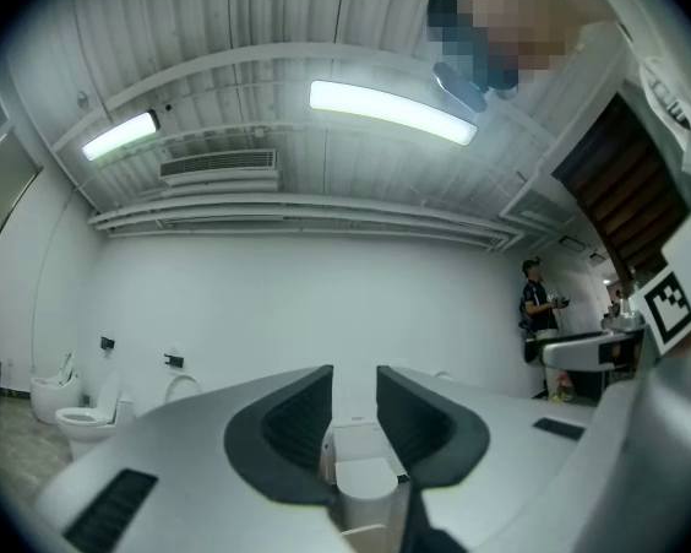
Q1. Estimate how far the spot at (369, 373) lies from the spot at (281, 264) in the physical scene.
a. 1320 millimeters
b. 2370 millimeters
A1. a

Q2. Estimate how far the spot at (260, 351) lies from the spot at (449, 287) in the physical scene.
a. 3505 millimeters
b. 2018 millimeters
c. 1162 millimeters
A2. b

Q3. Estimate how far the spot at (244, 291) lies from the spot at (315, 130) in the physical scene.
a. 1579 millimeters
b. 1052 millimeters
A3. a

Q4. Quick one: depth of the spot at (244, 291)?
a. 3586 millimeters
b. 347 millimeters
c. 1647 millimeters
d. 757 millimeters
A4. c

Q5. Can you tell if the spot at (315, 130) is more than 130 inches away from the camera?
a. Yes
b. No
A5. b

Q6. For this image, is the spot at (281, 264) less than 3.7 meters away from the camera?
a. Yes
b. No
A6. a

